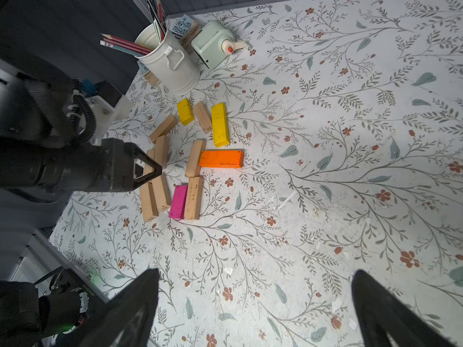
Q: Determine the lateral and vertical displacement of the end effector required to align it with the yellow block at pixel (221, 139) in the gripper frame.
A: Left 7.1 cm; down 3.3 cm.
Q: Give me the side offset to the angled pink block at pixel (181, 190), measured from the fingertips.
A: Left 14.9 cm.
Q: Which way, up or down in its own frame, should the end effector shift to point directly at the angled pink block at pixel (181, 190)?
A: Down.
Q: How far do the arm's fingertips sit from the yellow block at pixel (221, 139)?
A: 31.6 cm.
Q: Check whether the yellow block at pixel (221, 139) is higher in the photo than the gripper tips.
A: Yes.
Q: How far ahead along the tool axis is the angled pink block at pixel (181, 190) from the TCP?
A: 26.1 cm.
